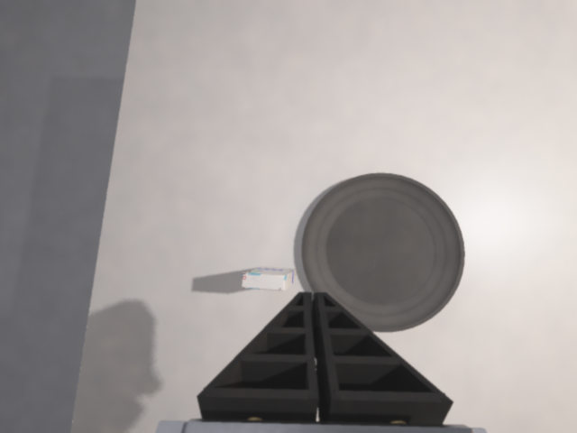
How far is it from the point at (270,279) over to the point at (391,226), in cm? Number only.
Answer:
12.3
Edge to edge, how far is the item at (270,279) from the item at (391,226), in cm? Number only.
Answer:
0.8
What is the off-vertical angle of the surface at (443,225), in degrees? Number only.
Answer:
66
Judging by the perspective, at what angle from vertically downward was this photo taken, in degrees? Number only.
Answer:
9
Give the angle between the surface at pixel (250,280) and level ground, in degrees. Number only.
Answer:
0
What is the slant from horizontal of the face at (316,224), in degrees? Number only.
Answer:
26
